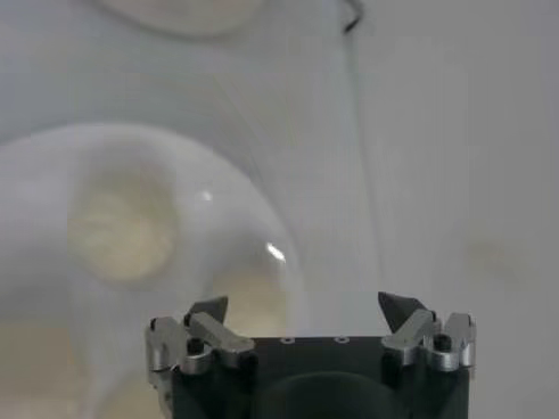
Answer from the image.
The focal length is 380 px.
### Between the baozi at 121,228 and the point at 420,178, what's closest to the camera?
the baozi at 121,228

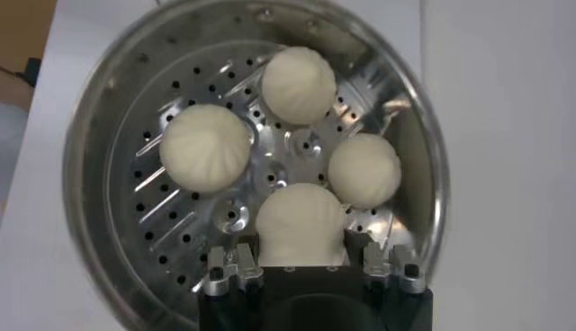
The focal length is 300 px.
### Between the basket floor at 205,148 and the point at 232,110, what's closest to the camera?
the basket floor at 205,148

